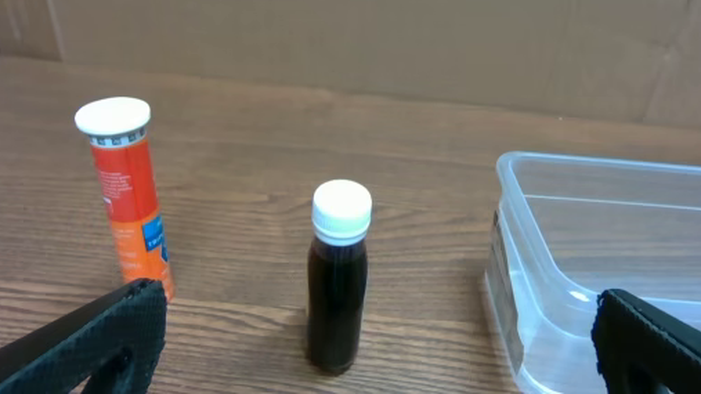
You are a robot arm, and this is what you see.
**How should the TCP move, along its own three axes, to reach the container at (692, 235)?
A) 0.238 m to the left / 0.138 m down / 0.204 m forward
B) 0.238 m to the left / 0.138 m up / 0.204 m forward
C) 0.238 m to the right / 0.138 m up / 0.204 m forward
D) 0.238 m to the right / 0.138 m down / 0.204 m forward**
D)

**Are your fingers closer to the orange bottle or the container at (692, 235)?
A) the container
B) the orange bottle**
B)

